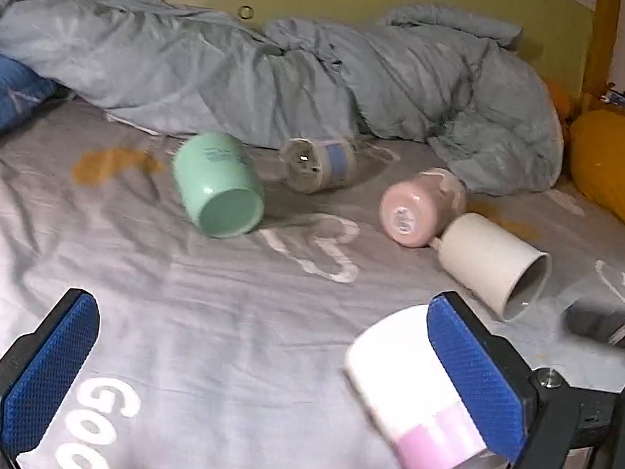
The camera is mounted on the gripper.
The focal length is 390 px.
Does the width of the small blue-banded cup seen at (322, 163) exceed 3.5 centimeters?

yep

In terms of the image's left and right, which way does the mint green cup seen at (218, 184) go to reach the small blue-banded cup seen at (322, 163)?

right

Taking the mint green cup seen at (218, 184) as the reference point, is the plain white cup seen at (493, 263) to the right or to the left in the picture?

right

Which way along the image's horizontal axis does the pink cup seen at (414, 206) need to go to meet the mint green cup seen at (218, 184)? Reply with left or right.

left

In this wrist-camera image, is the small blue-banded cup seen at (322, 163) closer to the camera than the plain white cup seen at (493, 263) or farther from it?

farther

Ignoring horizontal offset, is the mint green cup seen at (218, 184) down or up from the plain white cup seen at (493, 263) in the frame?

up

